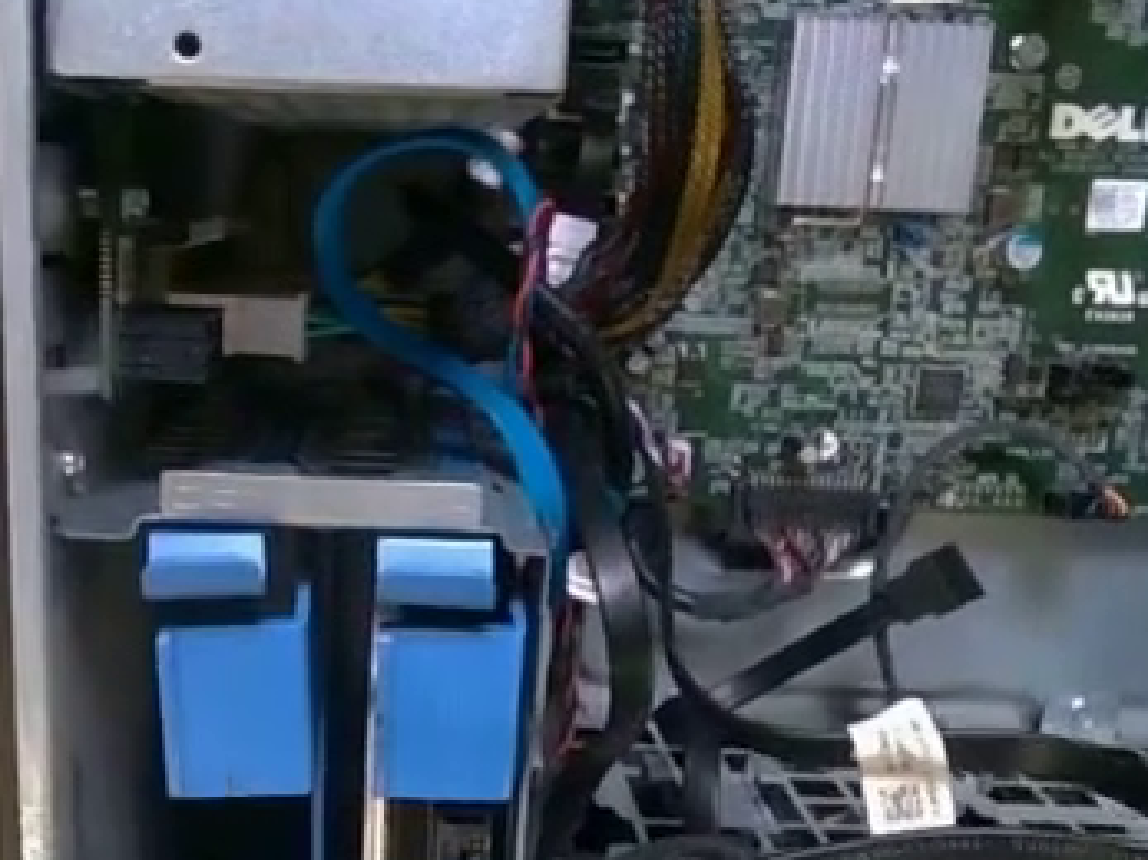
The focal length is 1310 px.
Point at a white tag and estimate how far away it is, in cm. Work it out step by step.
Position in the image: (901, 755)
Edges: (861, 776), (948, 757)
Apparent size = √((948 - 861)² + (776 - 757)²) = 89 px
Actual size ≈ 1.5 cm
Depth = focal length · actual size / apparent size = 1310 · 1.5 / 89 = 22.1 cm
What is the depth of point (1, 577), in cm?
17.0
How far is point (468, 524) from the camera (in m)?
0.180
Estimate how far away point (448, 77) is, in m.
0.157
